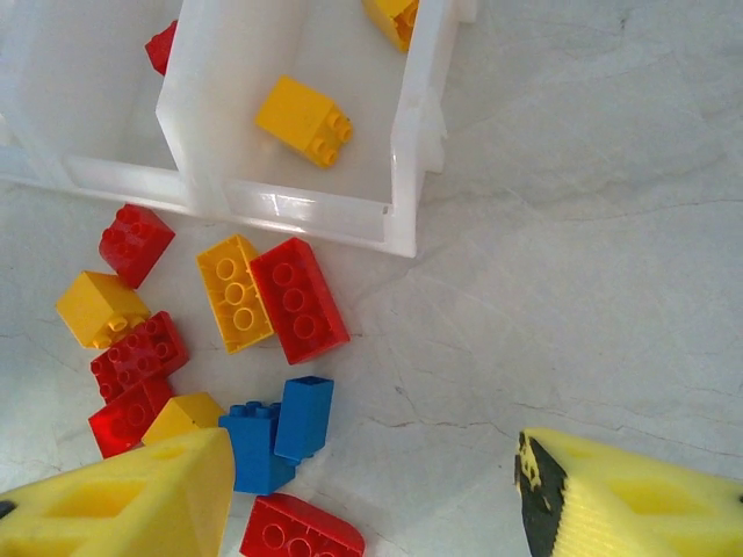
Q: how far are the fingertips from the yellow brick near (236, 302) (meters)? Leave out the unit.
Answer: 0.189
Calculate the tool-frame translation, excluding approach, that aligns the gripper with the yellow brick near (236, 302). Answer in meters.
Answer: left 0.078, down 0.056
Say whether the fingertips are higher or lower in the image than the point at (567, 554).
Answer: Higher.
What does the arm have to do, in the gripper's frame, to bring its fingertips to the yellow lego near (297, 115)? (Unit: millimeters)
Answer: left 40, up 44, forward 194
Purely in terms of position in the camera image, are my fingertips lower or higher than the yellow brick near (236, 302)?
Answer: Lower.
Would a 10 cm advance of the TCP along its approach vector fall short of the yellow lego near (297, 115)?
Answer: Yes.
